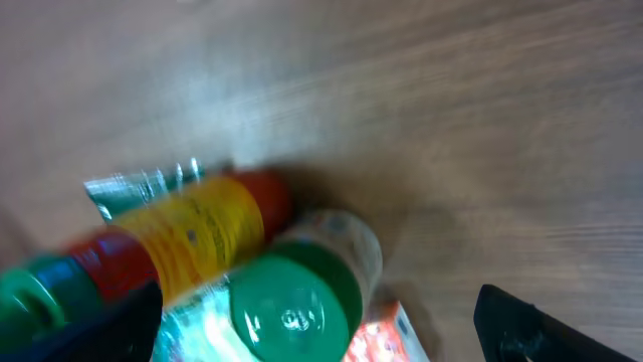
(1) Towing the green-lidded jar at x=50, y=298 and the green packet at x=119, y=192 away from the lens together, is the green-lidded jar the trailing one?
Solution: Yes
(2) If the camera's far clipping plane were pulled steadily inward, which of the green-lidded jar or the green packet at x=119, y=192 would get clipped first?
Solution: The green packet
(3) Would cropping away the right half of this picture keep the green-lidded jar in view?
Solution: Yes
(4) Sweeping left in the camera image, does the gripper travel toward or away from the green packet at x=119, y=192?
Solution: Toward
(5) If a banner gradually covered the image from the bottom up, which of the green packet at x=119, y=192 or the green-lidded jar would be hidden first?
Solution: The green-lidded jar
